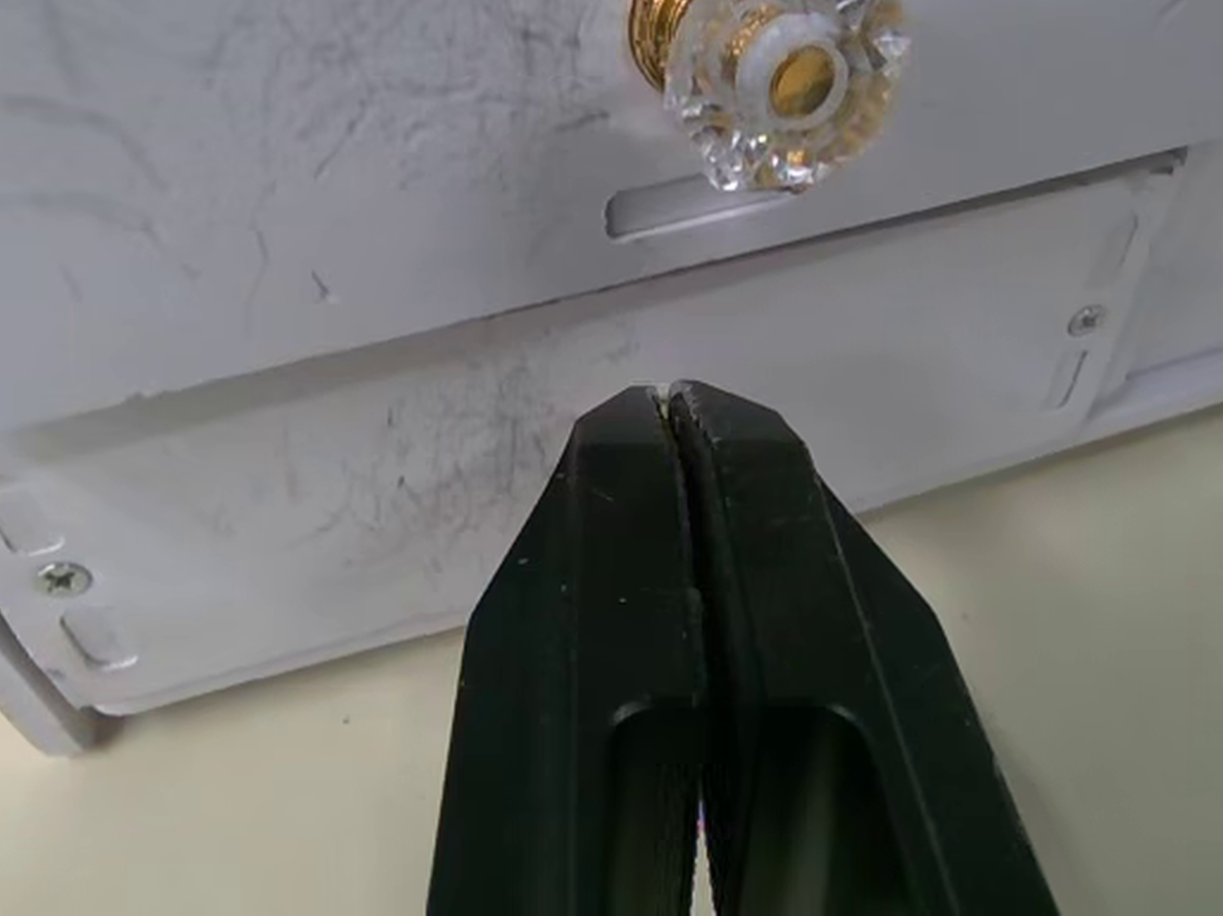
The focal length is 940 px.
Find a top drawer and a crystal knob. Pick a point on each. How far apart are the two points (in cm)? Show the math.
Top drawer: at (248, 77), depth ≈ 7.0 cm
Crystal knob: at (772, 46), depth ≈ 6.9 cm
Difference in the image plane ≈ 3.9 cm
Depth difference = 7.0 - 6.9 = 0.1 cm
Total distance = sqrt(difference in the image plane^2 + depth difference^2) = sqrt(3.9^2 + 0.1^2) = 3.9 cm
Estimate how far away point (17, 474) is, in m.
0.093
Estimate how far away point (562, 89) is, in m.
0.078
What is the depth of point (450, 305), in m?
0.085
